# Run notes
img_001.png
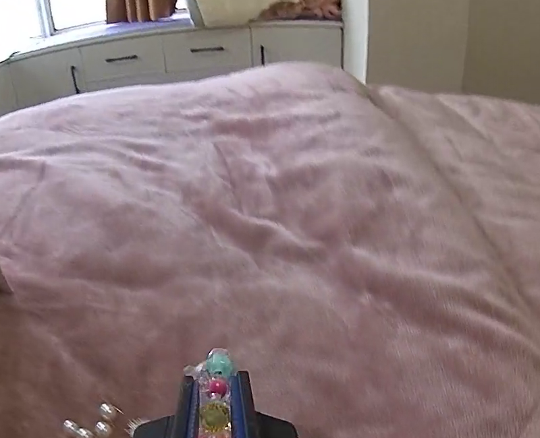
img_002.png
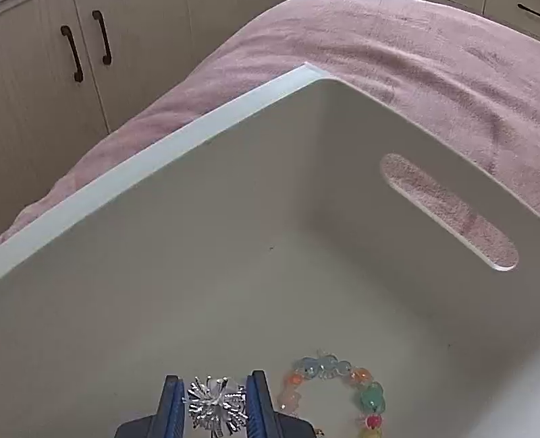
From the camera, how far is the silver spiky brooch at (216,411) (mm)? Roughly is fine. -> 102 mm
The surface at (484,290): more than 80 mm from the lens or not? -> Yes
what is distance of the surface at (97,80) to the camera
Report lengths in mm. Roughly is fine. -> 810 mm
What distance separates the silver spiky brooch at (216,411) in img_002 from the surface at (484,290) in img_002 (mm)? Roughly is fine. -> 142 mm
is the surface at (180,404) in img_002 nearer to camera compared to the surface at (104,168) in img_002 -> Yes
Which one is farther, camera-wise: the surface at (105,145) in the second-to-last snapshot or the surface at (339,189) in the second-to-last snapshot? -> The surface at (105,145) in the second-to-last snapshot
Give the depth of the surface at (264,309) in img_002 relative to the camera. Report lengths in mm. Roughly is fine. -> 223 mm
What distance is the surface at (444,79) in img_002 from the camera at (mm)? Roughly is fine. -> 386 mm
